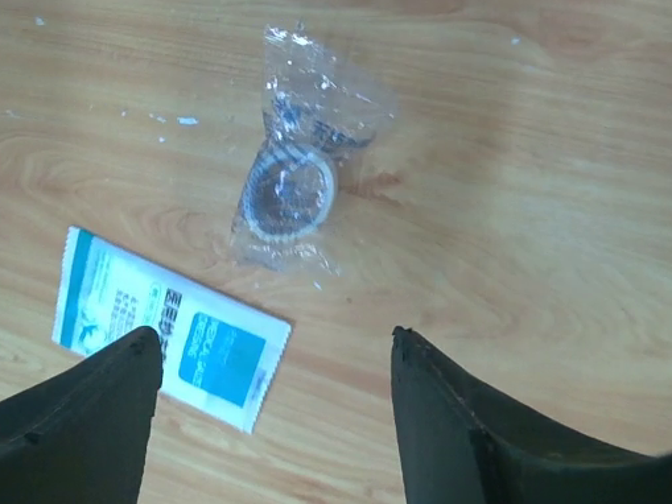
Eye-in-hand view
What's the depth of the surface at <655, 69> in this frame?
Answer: It's 17.5 centimeters away.
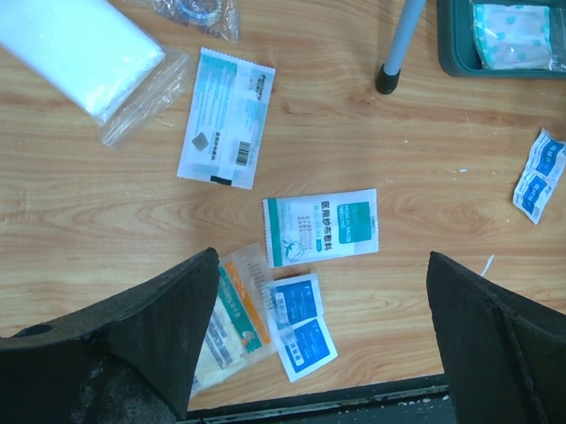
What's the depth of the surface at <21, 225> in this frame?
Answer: It's 29.4 centimeters away.
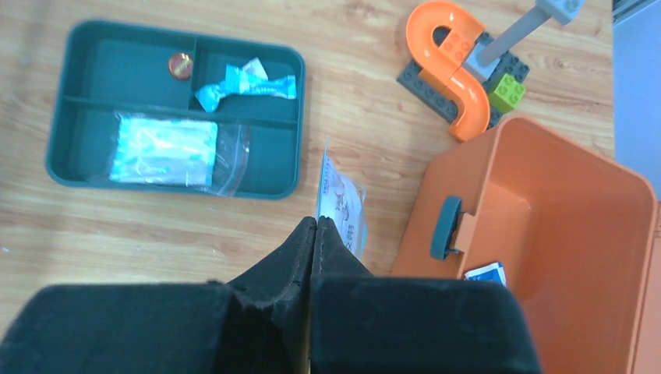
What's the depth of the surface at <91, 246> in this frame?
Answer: It's 29.9 centimeters away.
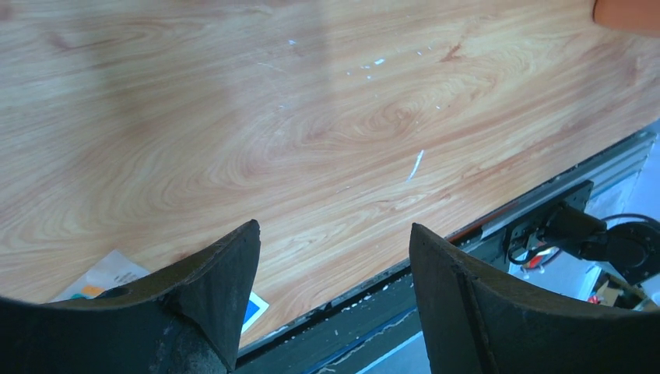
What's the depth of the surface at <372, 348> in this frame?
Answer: It's 40.4 centimeters away.
